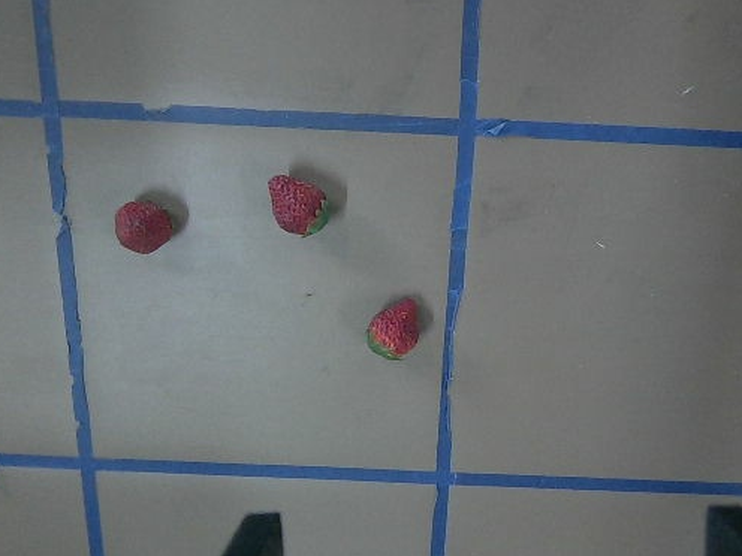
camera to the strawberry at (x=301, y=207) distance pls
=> ~39.2 cm
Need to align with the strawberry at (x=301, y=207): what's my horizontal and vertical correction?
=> 9.1 cm left; 7.2 cm up
